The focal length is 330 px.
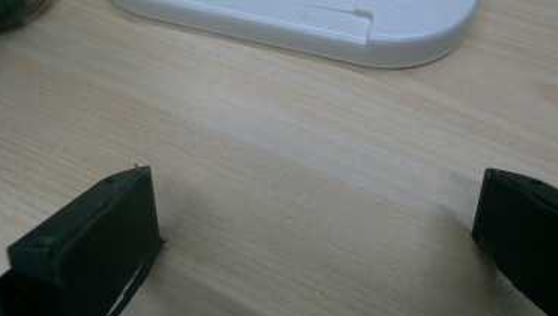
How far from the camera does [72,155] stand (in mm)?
111

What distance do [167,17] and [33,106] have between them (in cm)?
6.1

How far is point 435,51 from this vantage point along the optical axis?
0.397ft

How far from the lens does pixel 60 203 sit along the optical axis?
0.338 ft

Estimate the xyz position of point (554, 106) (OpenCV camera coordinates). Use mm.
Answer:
(100, -19, 115)

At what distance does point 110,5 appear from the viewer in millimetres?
144

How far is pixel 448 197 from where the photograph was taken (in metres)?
0.101

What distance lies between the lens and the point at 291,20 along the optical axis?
0.123 metres

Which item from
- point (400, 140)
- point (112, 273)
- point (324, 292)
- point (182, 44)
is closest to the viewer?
point (112, 273)

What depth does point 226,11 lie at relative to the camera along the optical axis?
126 mm

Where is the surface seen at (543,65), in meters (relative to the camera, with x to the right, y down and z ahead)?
(0.103, -0.036, 0.123)

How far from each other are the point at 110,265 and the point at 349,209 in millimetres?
65

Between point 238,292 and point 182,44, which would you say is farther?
point 182,44

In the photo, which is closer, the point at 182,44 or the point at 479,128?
the point at 479,128

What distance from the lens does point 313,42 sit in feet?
0.403

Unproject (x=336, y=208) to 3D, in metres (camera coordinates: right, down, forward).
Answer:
(0.018, 0.015, 0.100)

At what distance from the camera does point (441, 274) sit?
9.1cm

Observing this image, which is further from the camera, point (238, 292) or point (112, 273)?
point (238, 292)

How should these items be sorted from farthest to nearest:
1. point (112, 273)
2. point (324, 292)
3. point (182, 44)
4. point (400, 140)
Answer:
point (182, 44) > point (400, 140) > point (324, 292) > point (112, 273)

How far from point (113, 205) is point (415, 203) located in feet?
0.272

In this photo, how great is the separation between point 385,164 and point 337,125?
2.1cm

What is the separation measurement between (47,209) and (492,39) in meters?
0.174

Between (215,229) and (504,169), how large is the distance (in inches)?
3.71
